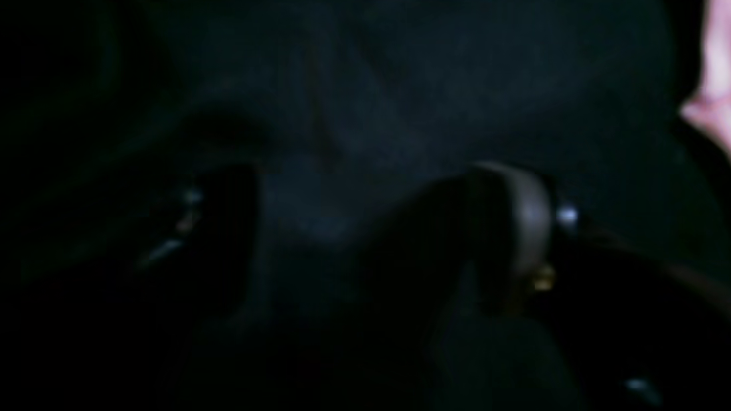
<question>What's the spatial distance between pixel (563, 375) and pixel (537, 10), in centimetres? Format: JSON</question>
<answer>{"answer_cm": 12.5}</answer>
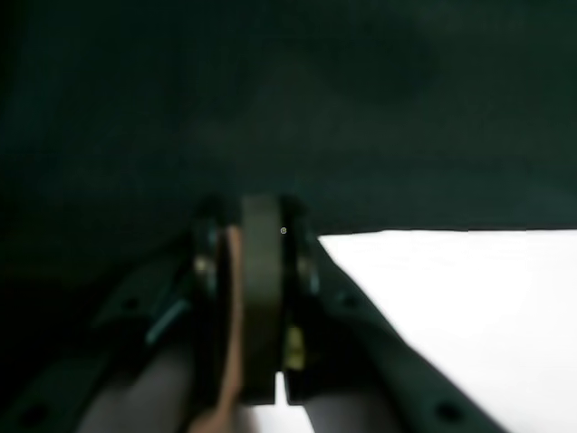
<question>What's the spatial distance between pixel (328, 21) and pixel (282, 151), in centimetres? Format: JSON</question>
<answer>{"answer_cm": 6.3}</answer>
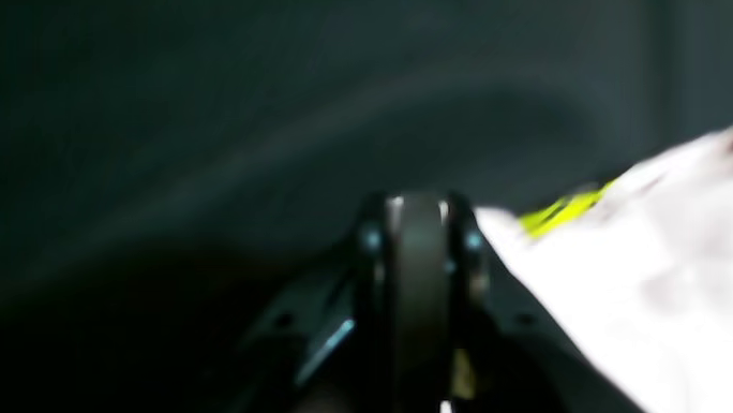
<question>What's the spatial distance between pixel (56, 151) and pixel (198, 217), in centimetres? Format: JSON</question>
<answer>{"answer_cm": 3.4}</answer>
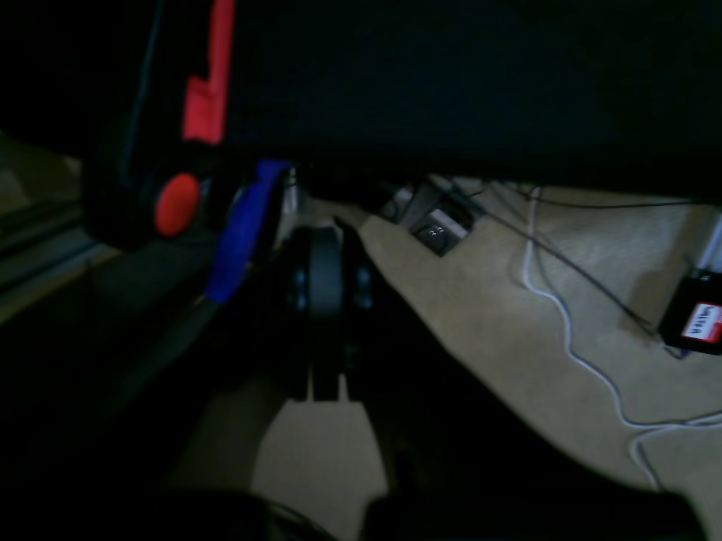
<question>What's the spatial distance between pixel (553, 196) and pixel (705, 277), in centimetres? Format: JSON</question>
<answer>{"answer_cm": 26.9}</answer>
